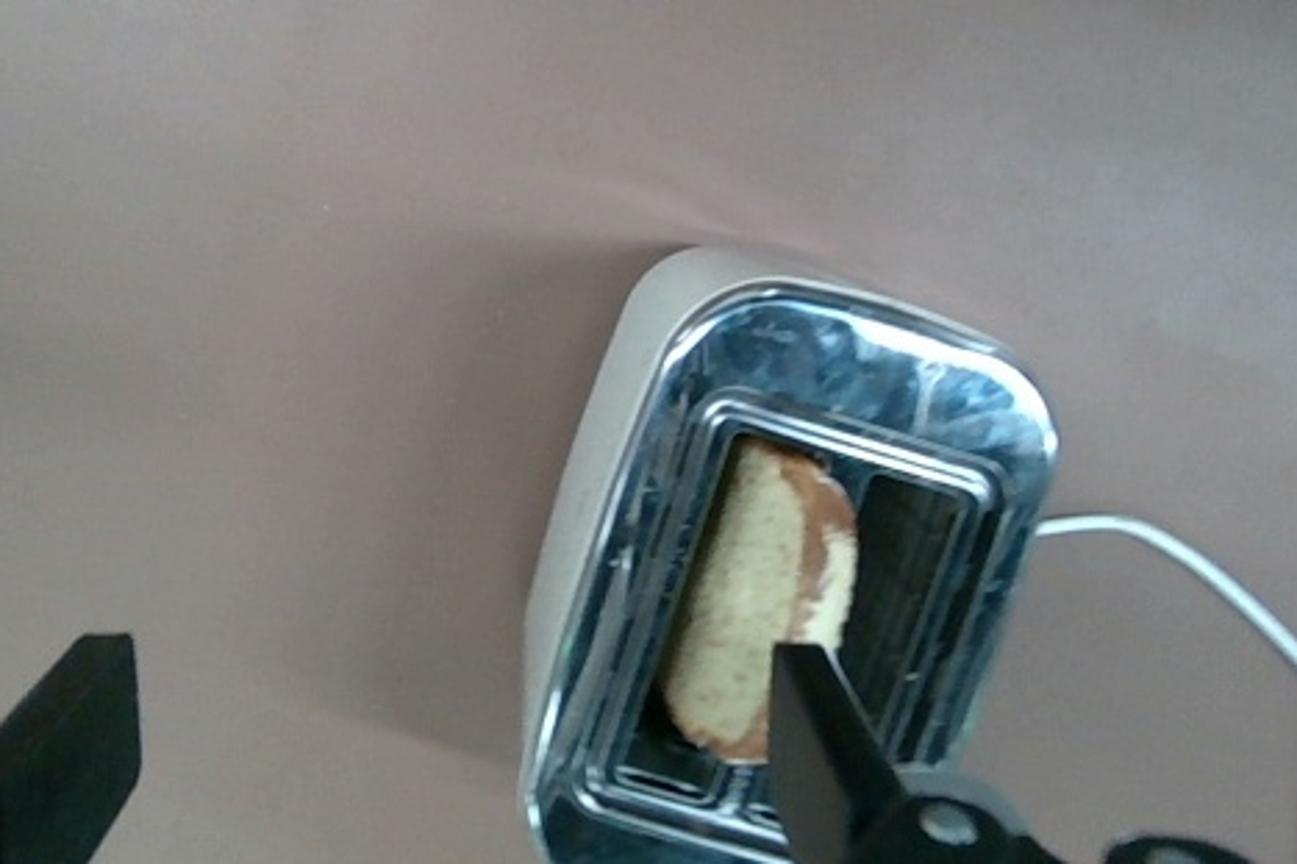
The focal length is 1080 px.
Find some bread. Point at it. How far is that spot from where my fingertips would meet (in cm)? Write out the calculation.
Where the fingertips would meet: at (463, 665), depth ≈ 16.4 cm
Bread: at (770, 576), depth ≈ 35.9 cm
Ahead = object depth − fingertip depth = 35.9 − 16.4 = 19.5 cm
Right of the fingertips ≈ 9.0 cm
Down from the fingertips ≈ 4.1 cm
Distance = √(ahead² + right² + down²) = √(19.5² + 9.0² + 4.1²) = 21.9 cm
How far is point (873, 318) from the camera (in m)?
0.38
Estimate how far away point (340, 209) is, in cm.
55.0
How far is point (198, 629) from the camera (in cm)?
57.4
